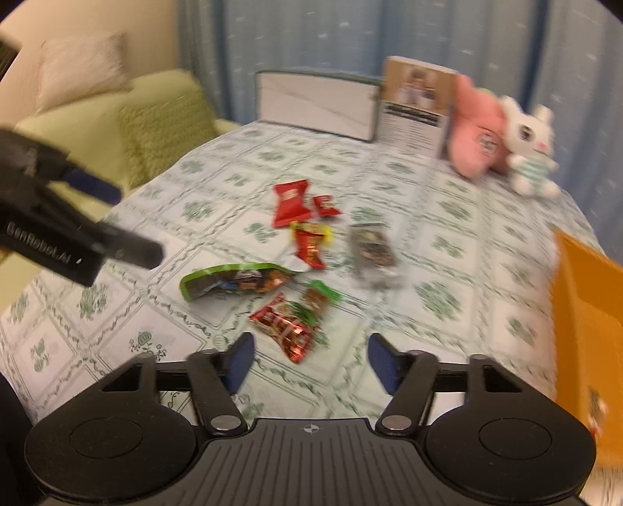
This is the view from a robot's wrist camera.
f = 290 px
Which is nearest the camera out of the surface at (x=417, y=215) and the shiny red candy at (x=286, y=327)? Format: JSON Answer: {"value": "shiny red candy at (x=286, y=327)"}
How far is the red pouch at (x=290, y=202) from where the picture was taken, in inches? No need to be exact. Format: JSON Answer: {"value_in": 13}
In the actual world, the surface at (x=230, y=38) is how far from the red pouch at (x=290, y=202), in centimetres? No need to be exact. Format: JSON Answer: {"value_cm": 118}
